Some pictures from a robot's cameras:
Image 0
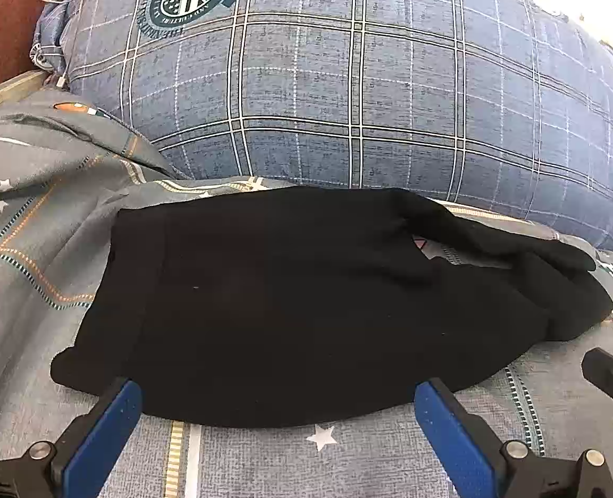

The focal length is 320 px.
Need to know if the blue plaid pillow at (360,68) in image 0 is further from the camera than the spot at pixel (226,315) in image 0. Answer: Yes.
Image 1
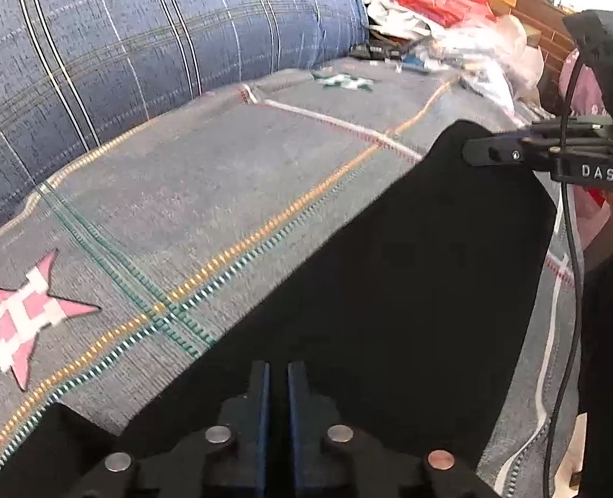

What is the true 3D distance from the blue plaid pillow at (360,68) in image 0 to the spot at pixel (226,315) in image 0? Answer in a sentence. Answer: The vector from the blue plaid pillow at (360,68) in image 0 to the spot at pixel (226,315) in image 0 has a length of 0.352 meters.
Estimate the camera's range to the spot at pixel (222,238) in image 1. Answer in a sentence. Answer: Looking through the camera, the spot at pixel (222,238) in image 1 is about 0.185 meters away.
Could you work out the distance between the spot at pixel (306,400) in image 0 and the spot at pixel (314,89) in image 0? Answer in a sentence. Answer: The spot at pixel (306,400) in image 0 and the spot at pixel (314,89) in image 0 sit about 0.361 meters from each other.
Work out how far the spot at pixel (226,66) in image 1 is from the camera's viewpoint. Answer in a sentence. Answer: The distance from the camera to the spot at pixel (226,66) in image 1 comes out to 0.376 meters.
